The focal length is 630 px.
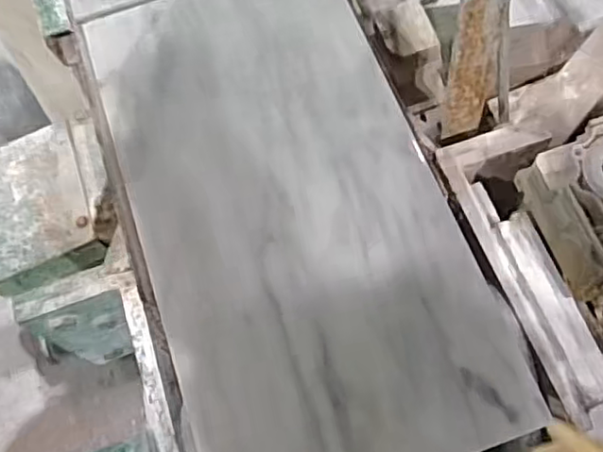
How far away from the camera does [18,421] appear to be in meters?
1.336

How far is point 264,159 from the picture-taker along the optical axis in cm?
67.6

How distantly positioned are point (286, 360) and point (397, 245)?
15.6 cm

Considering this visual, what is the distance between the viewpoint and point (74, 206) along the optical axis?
1122mm

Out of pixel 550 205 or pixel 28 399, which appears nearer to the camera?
pixel 550 205

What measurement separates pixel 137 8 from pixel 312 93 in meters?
0.251

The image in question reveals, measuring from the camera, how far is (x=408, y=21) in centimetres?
85.0

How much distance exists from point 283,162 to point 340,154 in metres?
0.061

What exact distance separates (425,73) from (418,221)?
32.1cm

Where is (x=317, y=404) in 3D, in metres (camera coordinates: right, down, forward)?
(0.014, 0.162, 0.566)

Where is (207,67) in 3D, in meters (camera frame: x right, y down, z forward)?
(-0.107, -0.181, 0.736)

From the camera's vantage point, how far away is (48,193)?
1.142 meters

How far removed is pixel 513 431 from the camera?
1.764 ft

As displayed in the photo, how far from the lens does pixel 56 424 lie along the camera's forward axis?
52.82 inches

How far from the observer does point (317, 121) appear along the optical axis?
0.690 metres

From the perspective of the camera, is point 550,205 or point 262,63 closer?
point 550,205

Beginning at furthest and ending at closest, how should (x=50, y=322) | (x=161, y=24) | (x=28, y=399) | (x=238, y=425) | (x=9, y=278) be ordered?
1. (x=28, y=399)
2. (x=9, y=278)
3. (x=161, y=24)
4. (x=50, y=322)
5. (x=238, y=425)

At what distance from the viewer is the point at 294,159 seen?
67.0 centimetres

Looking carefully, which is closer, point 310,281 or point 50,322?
point 310,281

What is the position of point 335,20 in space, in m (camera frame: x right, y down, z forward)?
(0.039, -0.235, 0.735)

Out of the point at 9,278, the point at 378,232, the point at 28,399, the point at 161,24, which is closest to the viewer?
the point at 378,232

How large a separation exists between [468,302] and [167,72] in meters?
0.427

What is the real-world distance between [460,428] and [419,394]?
4.6 centimetres
